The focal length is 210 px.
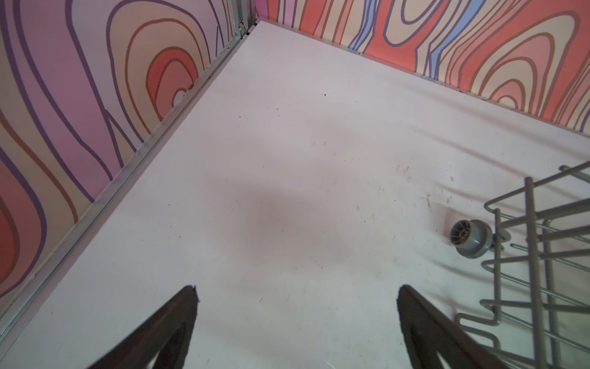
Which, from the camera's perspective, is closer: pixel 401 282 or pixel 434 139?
pixel 401 282

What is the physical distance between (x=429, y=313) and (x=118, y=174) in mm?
341

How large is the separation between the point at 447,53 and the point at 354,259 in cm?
34.7

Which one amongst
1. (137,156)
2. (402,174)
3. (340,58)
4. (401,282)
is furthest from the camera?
(340,58)

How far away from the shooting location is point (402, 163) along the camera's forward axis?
0.852 ft

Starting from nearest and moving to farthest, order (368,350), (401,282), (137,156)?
(368,350), (401,282), (137,156)

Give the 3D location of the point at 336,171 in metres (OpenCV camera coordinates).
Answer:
(0.047, -0.011, 0.245)

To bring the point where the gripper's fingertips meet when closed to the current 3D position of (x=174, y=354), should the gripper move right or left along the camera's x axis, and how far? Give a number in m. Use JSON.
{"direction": "left", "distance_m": 0.047}

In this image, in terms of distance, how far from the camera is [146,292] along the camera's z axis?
176 mm

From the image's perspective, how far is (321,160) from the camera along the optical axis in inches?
9.78

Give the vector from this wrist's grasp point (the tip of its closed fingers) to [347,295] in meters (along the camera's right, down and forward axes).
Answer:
(0.047, 0.048, 0.097)

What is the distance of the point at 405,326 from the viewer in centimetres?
8.8

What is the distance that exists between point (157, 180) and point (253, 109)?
0.136 meters

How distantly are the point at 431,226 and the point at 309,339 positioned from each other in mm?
167

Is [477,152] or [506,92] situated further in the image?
[506,92]

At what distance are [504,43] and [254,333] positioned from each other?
47.2 centimetres

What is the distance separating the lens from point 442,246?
0.721 feet

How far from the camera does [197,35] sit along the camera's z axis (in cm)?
31.0

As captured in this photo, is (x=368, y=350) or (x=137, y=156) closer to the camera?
(x=368, y=350)

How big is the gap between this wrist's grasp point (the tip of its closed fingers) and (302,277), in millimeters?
105

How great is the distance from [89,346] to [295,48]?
396 mm

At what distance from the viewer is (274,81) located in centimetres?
29.7

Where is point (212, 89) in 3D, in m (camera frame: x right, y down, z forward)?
(-0.114, -0.116, 0.277)

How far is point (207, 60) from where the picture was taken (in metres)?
0.350

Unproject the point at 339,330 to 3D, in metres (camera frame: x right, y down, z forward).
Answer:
(0.037, 0.121, 0.179)

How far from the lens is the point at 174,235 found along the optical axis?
19.7 centimetres

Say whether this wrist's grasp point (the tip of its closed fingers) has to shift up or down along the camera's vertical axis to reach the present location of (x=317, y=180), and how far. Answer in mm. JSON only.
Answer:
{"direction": "up", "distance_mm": 52}
